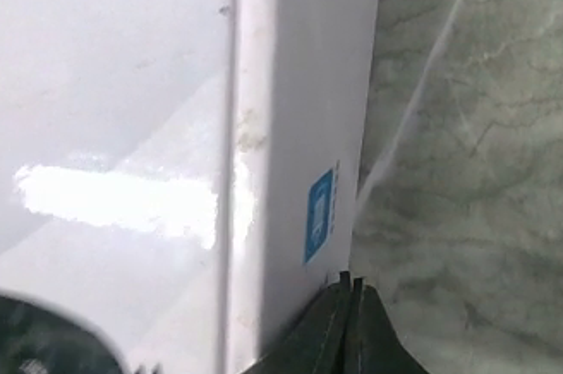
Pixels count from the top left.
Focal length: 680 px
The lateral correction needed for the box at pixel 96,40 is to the left.
